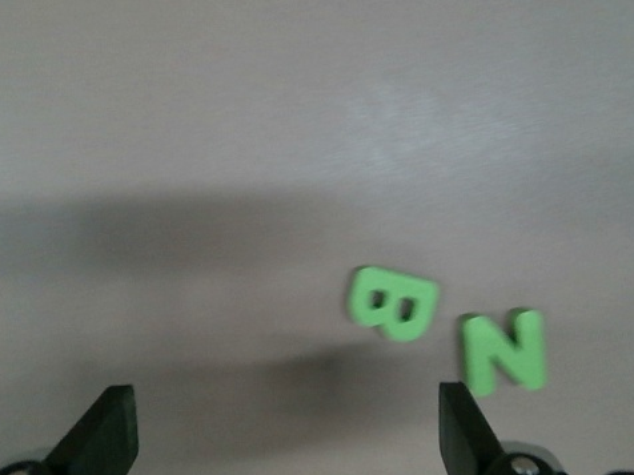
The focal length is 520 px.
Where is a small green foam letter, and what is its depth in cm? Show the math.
Position in the image: (486, 347)
Edge pixels: (464, 356), (543, 347)
Apparent size = √((543 - 464)² + (356 - 347)²) = 80 px
True size ≈ 3.1 cm
Depth = focal length × true size / apparent size = 520 × 3.1 / 80 = 20.1 cm
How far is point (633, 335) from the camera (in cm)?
20.9
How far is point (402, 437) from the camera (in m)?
0.206
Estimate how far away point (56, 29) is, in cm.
19.3
